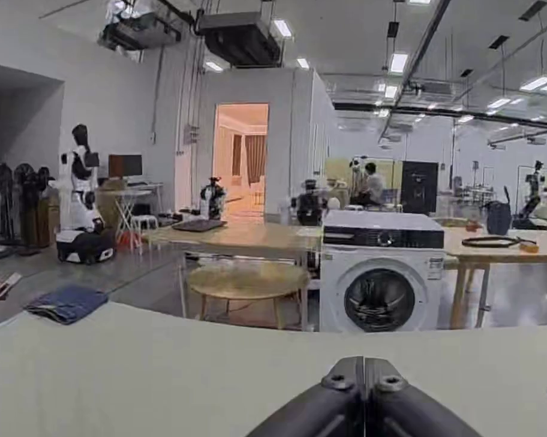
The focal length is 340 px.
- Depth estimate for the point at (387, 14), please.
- 7.155 m.
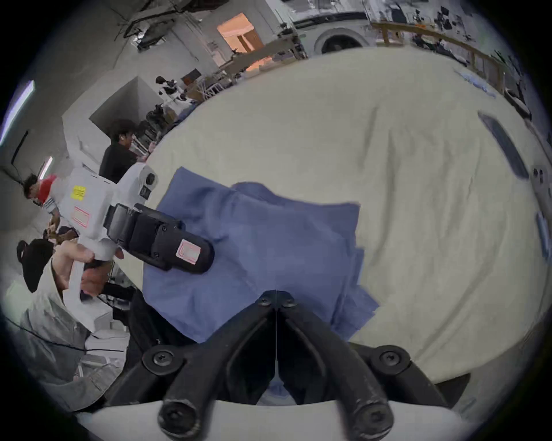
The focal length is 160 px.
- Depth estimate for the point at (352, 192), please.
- 0.176 m.
